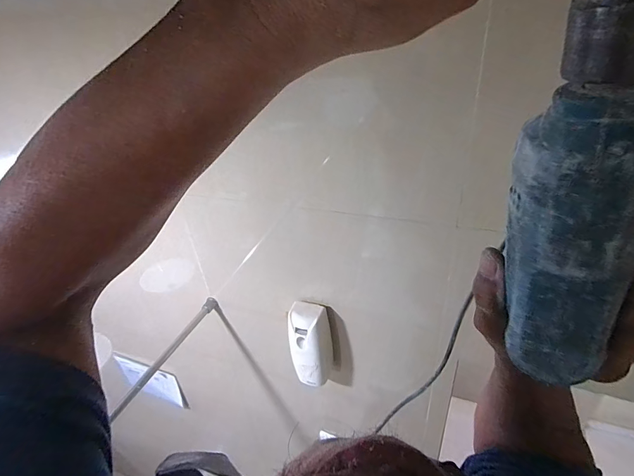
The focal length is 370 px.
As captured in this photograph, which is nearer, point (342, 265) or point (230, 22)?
point (230, 22)

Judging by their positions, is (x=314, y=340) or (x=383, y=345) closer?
(x=314, y=340)

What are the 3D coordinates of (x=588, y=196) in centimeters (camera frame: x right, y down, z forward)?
(10.9, -1.7, 14.8)

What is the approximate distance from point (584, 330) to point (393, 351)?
844mm

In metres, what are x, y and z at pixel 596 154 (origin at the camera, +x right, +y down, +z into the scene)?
(0.106, -0.031, 0.138)

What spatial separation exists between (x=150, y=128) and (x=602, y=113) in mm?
182

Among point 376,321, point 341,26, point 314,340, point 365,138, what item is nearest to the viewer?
point 341,26

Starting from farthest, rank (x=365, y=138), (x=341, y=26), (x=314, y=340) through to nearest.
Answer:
1. (x=365, y=138)
2. (x=314, y=340)
3. (x=341, y=26)

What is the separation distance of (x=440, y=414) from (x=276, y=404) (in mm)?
477

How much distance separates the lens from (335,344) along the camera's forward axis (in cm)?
89.8

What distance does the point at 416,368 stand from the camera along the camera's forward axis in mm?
939

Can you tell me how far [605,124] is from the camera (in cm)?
13.4

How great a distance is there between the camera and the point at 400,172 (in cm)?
89.7

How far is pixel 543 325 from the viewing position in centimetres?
19.6

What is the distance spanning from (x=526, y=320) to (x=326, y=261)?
0.836 metres

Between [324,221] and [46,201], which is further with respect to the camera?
[324,221]

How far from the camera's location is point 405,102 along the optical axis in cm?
83.9

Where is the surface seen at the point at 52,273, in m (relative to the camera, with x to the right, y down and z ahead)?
(-0.139, 0.019, 0.192)

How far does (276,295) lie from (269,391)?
1.005ft

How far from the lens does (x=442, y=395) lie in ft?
2.972

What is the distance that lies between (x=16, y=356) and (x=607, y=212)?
0.283 meters

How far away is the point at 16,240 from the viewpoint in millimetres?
175

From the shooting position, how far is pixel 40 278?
0.188 metres
